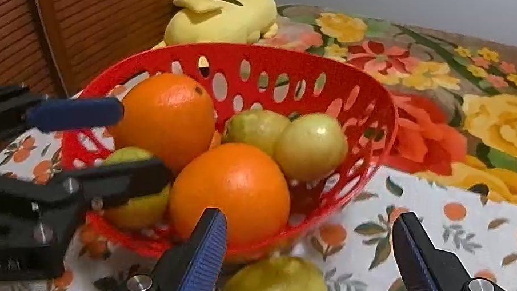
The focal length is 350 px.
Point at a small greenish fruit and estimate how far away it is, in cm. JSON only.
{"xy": [311, 150], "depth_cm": 24.7}
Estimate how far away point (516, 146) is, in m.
0.752
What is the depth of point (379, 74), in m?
1.028
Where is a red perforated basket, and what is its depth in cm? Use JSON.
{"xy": [240, 78], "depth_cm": 34.7}
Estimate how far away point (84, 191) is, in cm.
11.6
